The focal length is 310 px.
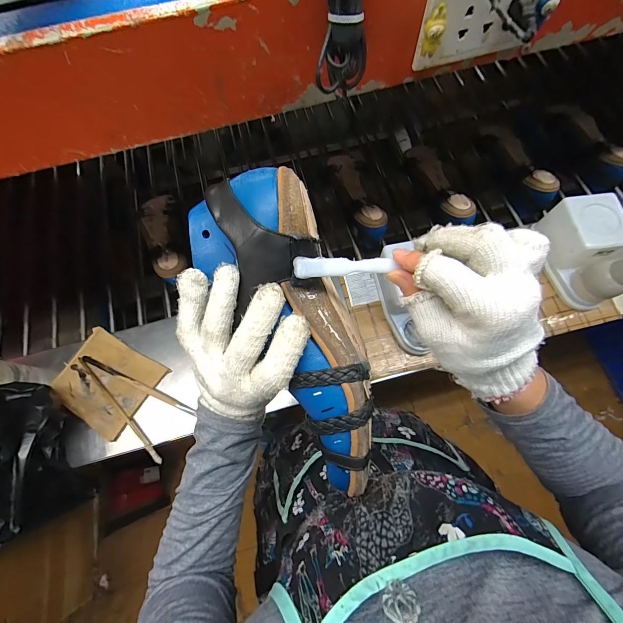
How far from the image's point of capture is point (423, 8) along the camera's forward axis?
27.0 cm

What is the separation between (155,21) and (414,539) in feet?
1.36

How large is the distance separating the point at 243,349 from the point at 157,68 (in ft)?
0.80

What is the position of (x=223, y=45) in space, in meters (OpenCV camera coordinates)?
(-0.071, -0.216, 0.255)

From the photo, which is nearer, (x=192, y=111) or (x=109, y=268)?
(x=192, y=111)

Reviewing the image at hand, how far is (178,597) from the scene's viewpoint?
10.25 inches

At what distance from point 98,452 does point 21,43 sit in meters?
0.61

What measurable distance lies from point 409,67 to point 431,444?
43.3cm

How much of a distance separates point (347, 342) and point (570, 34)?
407 mm

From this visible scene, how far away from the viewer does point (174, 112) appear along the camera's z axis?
0.30m

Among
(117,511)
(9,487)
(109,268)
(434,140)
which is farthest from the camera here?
(434,140)

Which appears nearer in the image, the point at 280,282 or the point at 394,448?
the point at 280,282

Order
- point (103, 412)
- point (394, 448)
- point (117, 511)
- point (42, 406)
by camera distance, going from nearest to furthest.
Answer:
point (394, 448) → point (42, 406) → point (103, 412) → point (117, 511)

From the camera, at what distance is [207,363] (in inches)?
9.31

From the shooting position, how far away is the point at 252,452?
0.32 m

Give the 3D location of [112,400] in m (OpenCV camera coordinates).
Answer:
(-0.379, 0.169, 0.596)

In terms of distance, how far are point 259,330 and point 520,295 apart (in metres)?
0.17

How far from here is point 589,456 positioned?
27.4 cm

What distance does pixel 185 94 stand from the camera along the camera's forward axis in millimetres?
284

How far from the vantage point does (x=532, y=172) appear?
2.311 ft

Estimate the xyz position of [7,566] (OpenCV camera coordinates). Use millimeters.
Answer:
(-613, 514, 633)

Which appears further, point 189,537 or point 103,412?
point 103,412

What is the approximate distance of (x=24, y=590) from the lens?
660 millimetres
